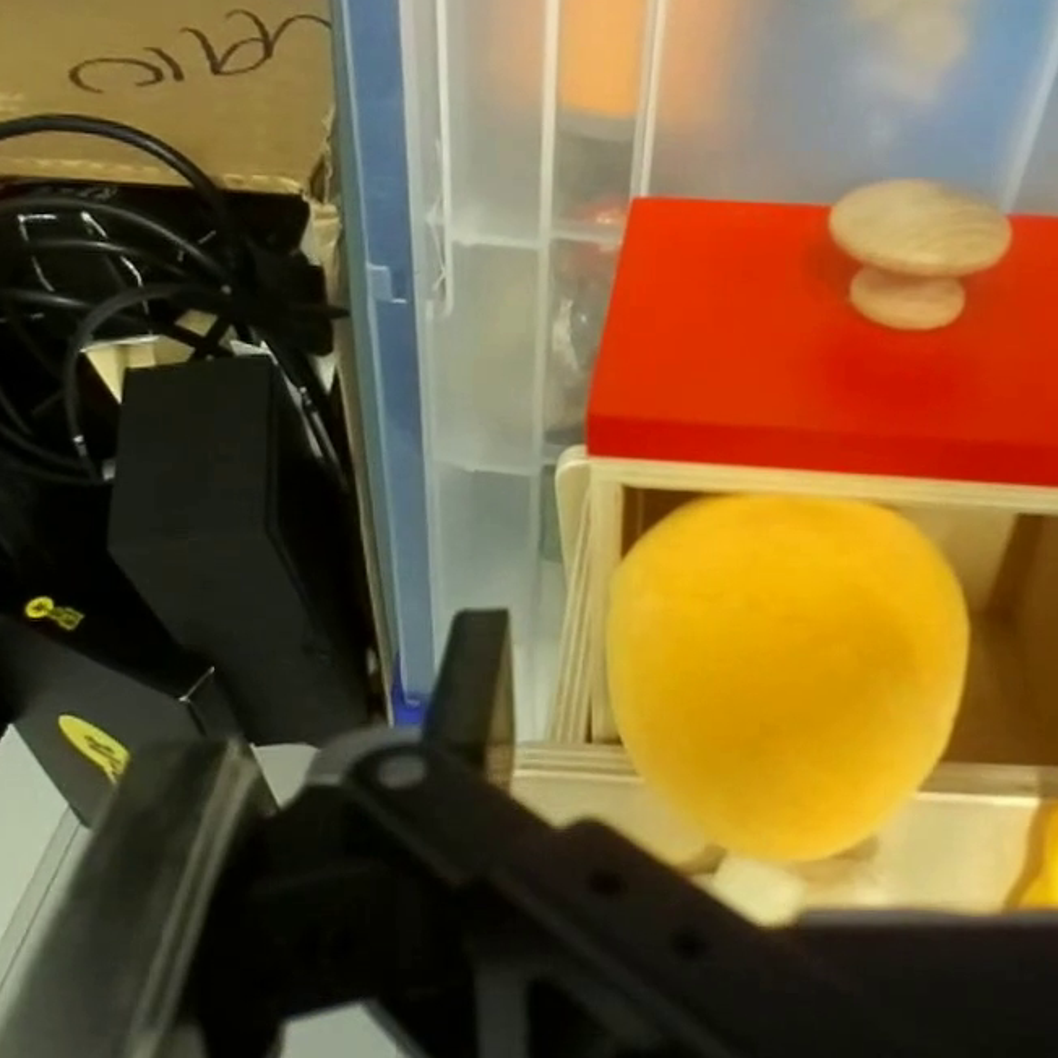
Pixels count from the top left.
Prompt: Should someone behind the camera, looking the same way, grab the round wooden knob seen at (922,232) with their left or right hand to avoid reaching across their body?
Response: Right

Prompt: Does the round yellow-orange plushy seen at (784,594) appear somewhere other than left of the photo's centre?
Response: Yes

Prompt: If this photo were rotated 180 degrees, would the round yellow-orange plushy end up left of centre?
Response: Yes

Prompt: Is the round wooden knob closest to the left or right edge of the photo?
Response: Right

